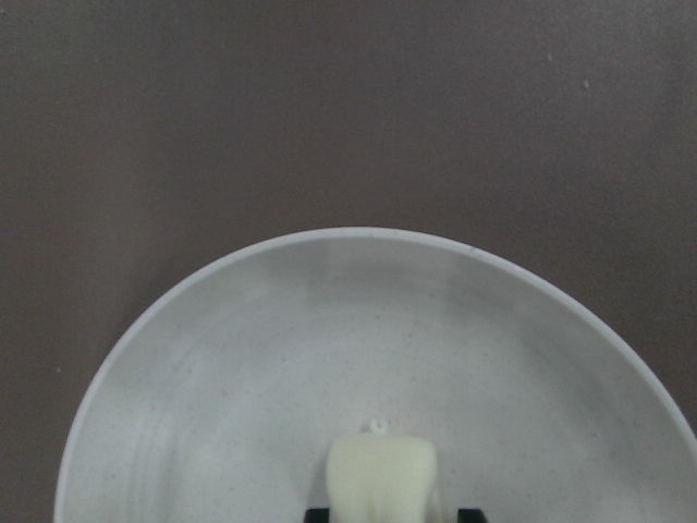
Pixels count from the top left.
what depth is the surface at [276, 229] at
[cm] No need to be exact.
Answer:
Approx. 18 centimeters
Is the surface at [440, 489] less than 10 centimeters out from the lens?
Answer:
No
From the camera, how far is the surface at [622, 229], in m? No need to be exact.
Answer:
Approx. 0.16 meters
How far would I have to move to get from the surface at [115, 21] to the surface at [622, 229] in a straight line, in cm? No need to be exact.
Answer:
Approx. 20 centimeters
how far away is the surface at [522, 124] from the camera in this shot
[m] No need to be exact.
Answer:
Approx. 0.16 meters
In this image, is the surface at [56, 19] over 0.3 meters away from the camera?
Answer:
No
